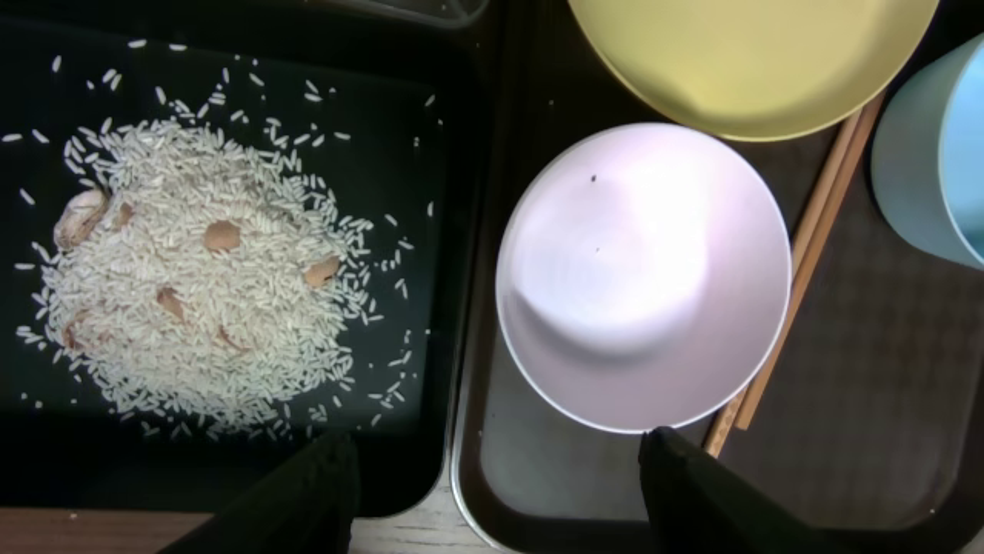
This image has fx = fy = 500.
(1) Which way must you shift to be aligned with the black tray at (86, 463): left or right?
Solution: For the black tray at (86, 463), it's left.
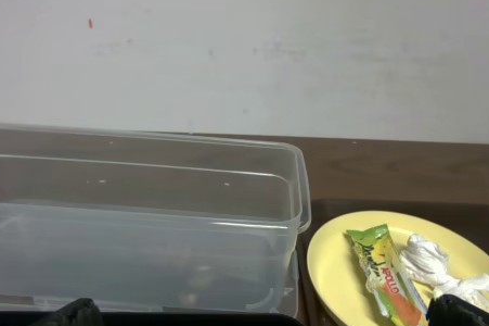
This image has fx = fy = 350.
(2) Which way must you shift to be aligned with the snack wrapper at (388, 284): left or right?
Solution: For the snack wrapper at (388, 284), it's right.
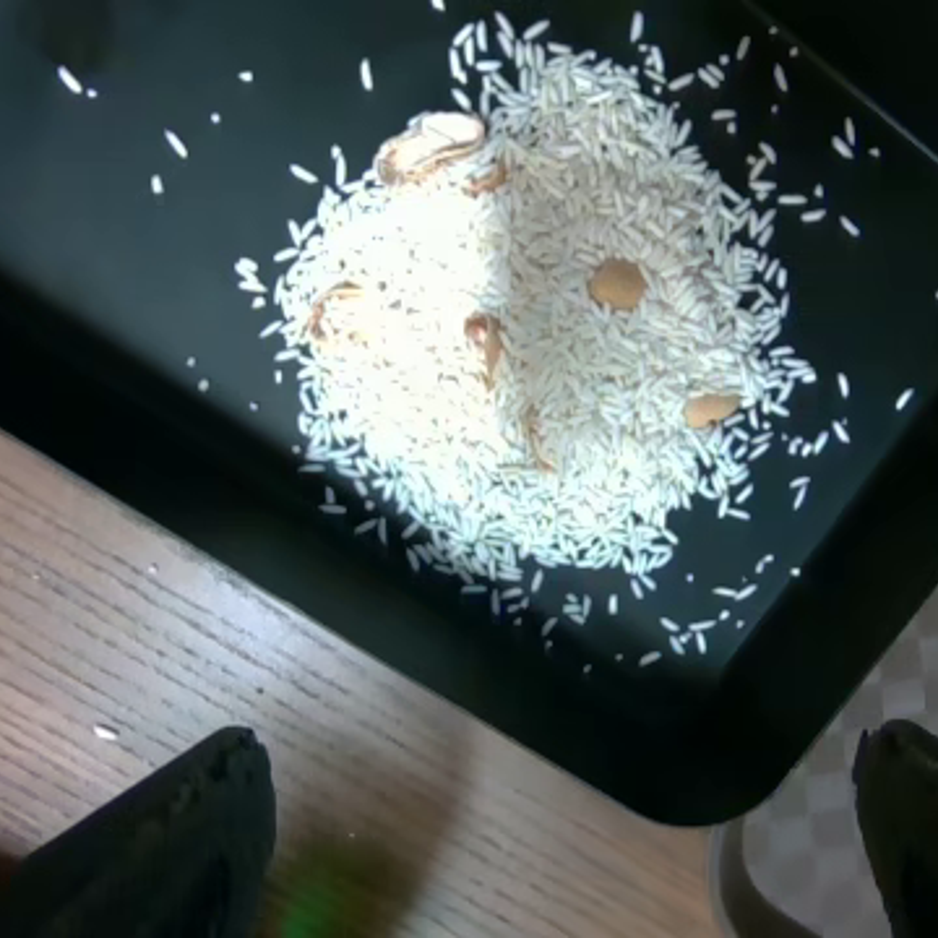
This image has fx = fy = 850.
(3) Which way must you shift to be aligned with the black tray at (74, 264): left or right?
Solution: For the black tray at (74, 264), it's left.
